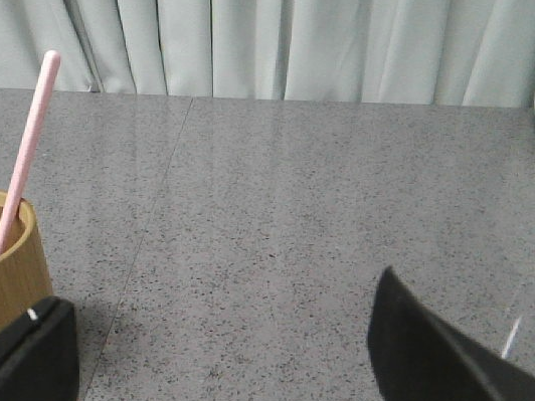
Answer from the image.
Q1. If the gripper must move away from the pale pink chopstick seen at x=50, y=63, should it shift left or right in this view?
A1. right

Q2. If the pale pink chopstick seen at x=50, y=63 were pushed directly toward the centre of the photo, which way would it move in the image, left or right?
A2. right

